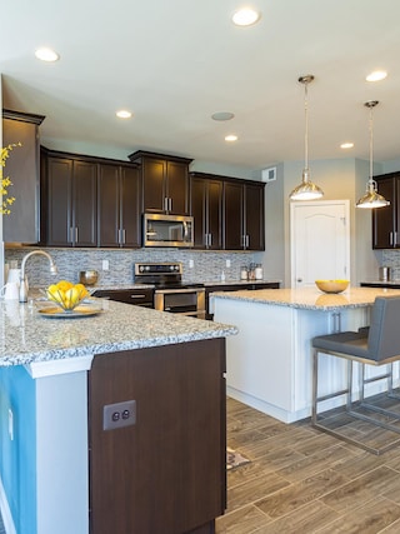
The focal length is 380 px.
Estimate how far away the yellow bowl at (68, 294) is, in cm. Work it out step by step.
Opposite edges: (46, 295), (89, 295)
Actual span ≈ 20.3 cm
Apparent span = 89 - 46 = 43 px
Distance = focal length · actual span / apparent span = 380 · 20.3 / 43 = 179.4 cm
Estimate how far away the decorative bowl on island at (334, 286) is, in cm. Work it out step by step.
Opposite edges: (315, 284), (349, 284)
Actual span ≈ 29.9 cm
Apparent span = 349 - 315 = 34 px
Distance = focal length · actual span / apparent span = 380 · 29.9 / 34 = 334.2 cm
